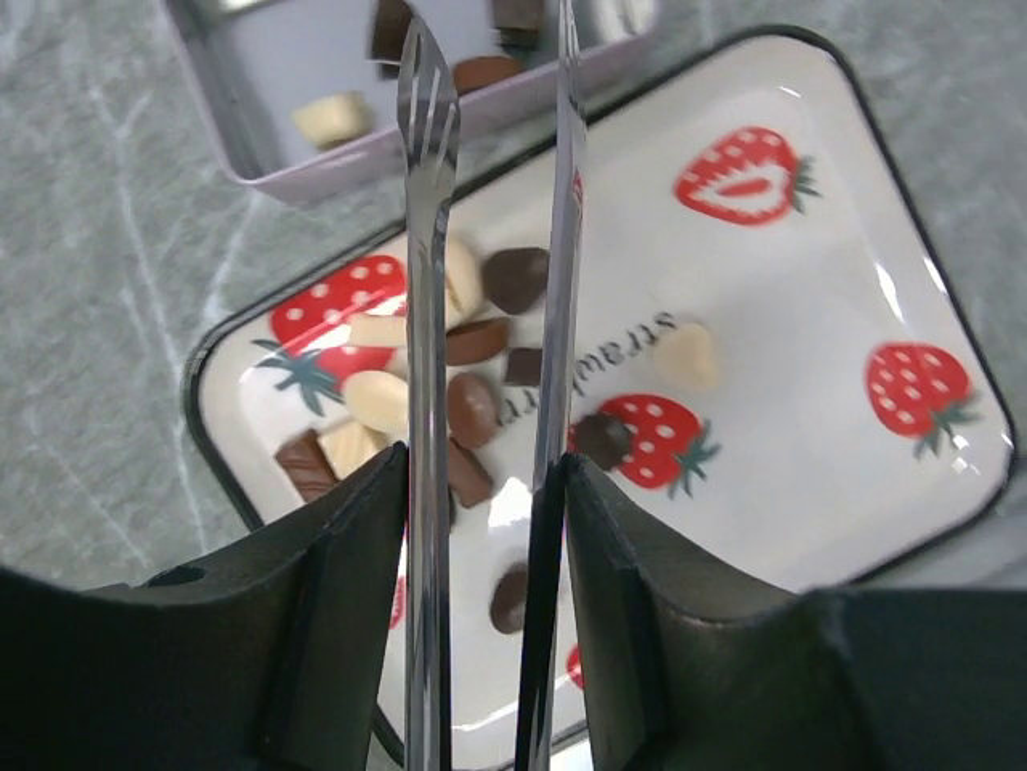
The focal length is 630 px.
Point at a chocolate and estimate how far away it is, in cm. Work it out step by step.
Pixel: (300, 458)
Edges: (289, 477), (324, 457)
Size in pixels = √((324 − 289)² + (477 − 457)²) = 40 px
Physical size ≈ 2.0 cm
Distance from the camera = focal length × physical size ÷ size in pixels = 630 × 2.0 ÷ 40 = 31.5 cm
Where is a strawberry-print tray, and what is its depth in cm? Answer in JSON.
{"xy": [746, 208], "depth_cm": 30.5}
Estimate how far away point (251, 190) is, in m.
0.306
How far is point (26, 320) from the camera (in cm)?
31.1
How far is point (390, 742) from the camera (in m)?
0.322
